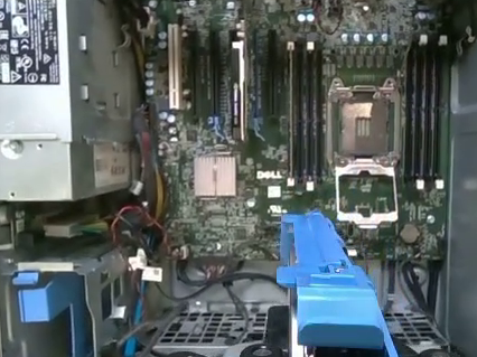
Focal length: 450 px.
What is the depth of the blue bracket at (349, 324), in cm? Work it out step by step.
True size ≈ 2.1 cm
Edges: (297, 332), (384, 320)
Apparent size = √((384 - 297)² + (332 - 320)²) = 88 px
Distance = focal length × true size / apparent size = 450 × 2.1 / 88 = 10.7 cm
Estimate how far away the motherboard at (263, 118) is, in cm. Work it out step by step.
True size ≈ 30.7 cm
Edges: (157, 121), (446, 113)
Apparent size = √((446 - 157)² + (121 - 113)²) = 289 px
Distance = focal length × true size / apparent size = 450 × 30.7 / 289 = 47.8 cm
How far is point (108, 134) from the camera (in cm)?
39.5
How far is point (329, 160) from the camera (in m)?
0.475
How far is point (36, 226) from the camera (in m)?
0.382
